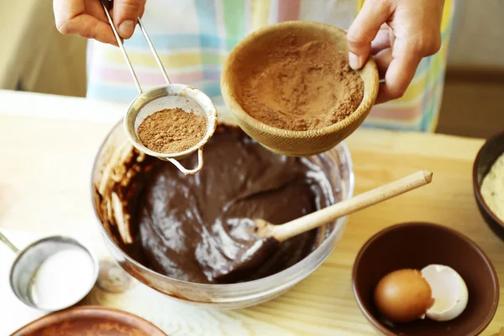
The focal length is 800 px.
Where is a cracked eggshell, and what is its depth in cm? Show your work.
Pixel: (445, 292)
Edge pixels: (438, 265), (452, 319)
Size in pixels = √((452 − 438)² + (319 − 265)²) = 56 px
True size ≈ 4.5 cm
Depth = focal length × true size ÷ size in pixels = 800 × 4.5 ÷ 56 = 64.3 cm
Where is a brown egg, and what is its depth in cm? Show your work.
Pixel: (403, 296)
Edge pixels: (375, 298), (431, 293)
Size in pixels = √((431 − 375)² + (298 − 293)²) = 56 px
True size ≈ 4.5 cm
Depth = focal length × true size ÷ size in pixels = 800 × 4.5 ÷ 56 = 64.3 cm
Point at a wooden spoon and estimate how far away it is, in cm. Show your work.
Pixel: (310, 223)
Edge pixels: (214, 270), (427, 170)
Size in pixels = √((427 − 214)² + (270 − 170)²) = 235 px
True size ≈ 19.4 cm
Depth = focal length × true size ÷ size in pixels = 800 × 19.4 ÷ 235 = 66.0 cm
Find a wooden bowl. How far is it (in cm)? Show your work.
Pixel: (283, 135)
Edge pixels: (231, 53), (357, 127)
Size in pixels = √((357 − 231)² + (127 − 53)²) = 146 px
True size ≈ 11.2 cm
Depth = focal length × true size ÷ size in pixels = 800 × 11.2 ÷ 146 = 61.4 cm
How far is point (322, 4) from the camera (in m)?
0.739
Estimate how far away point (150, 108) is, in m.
0.610
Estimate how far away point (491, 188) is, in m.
0.688
